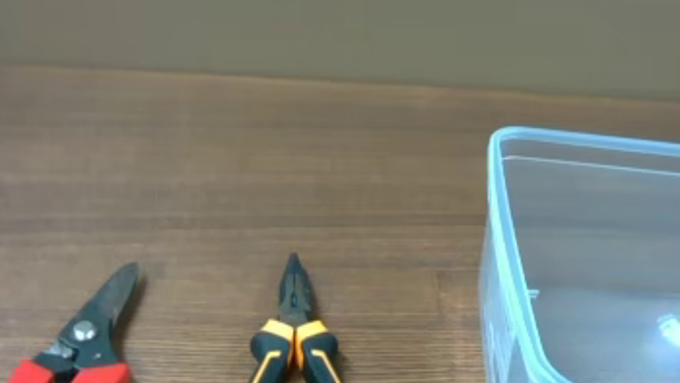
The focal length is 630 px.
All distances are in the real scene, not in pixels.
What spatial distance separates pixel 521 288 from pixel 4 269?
0.295 metres

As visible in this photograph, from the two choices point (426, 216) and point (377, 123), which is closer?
point (426, 216)

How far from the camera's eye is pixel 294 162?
48.9 cm

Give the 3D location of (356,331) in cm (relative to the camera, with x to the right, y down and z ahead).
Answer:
(0.9, 7.6, 34.0)

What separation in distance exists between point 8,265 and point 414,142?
0.997 feet

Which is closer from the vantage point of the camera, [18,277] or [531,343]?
[531,343]

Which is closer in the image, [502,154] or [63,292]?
[502,154]

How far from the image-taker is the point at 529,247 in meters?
0.351

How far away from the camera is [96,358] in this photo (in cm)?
29.9

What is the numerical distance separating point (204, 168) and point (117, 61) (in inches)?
8.19

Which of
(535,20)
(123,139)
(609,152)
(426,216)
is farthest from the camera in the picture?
(535,20)

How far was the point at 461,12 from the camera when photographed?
592 millimetres

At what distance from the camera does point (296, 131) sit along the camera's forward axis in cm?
53.2

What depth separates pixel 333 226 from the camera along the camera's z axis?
420 millimetres

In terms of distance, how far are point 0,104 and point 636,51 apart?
58.1cm

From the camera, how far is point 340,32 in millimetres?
602

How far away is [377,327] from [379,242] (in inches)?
3.08

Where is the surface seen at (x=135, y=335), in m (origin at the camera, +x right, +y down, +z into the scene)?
(-0.105, 0.074, 0.332)

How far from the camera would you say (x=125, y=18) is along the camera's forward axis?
595 millimetres

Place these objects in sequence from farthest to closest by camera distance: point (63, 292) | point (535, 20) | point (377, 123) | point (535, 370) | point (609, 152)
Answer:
point (535, 20), point (377, 123), point (63, 292), point (609, 152), point (535, 370)

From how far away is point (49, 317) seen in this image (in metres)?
0.340

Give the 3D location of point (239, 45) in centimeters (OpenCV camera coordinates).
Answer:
(-9.2, -13.6, 60.9)

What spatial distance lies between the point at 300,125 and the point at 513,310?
351 mm
